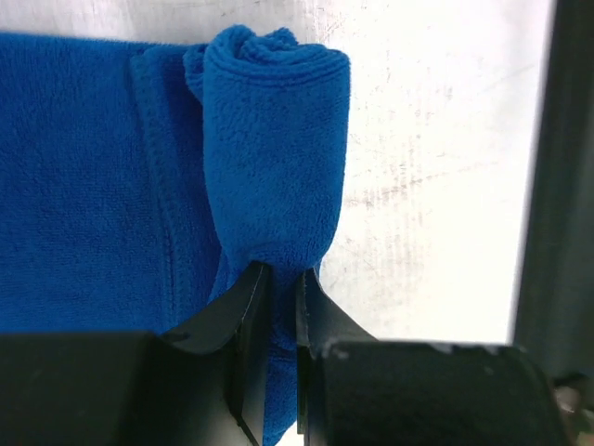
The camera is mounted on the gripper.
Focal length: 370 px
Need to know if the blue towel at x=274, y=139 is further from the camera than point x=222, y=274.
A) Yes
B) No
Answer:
B
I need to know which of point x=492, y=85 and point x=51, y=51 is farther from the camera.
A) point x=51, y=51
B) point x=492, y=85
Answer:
B
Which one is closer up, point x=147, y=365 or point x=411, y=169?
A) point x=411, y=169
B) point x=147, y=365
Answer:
B
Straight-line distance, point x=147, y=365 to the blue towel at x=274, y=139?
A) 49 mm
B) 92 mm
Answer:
B
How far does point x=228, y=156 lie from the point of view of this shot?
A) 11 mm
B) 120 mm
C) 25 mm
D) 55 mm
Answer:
B
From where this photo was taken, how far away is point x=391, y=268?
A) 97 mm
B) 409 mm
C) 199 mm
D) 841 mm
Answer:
C
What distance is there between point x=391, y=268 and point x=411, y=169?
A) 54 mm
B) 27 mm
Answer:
A
